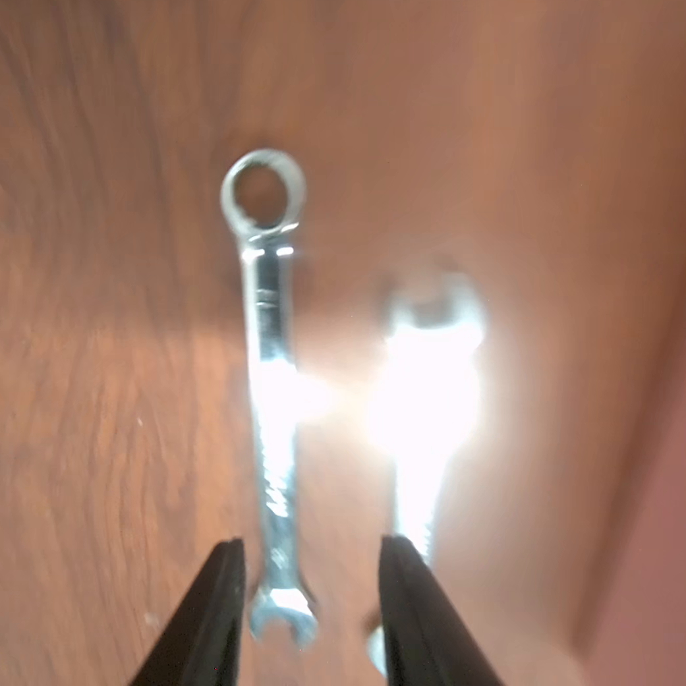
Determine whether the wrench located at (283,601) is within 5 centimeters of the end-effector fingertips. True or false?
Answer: False
